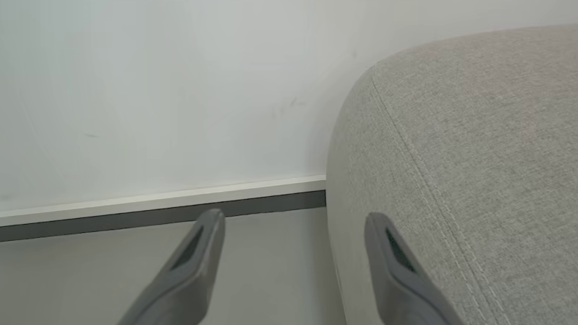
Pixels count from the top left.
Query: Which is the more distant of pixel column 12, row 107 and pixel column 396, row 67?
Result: pixel column 12, row 107
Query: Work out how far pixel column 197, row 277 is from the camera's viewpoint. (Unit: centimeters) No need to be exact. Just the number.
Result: 8
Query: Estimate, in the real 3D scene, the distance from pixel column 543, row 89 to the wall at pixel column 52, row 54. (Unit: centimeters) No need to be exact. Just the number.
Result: 53
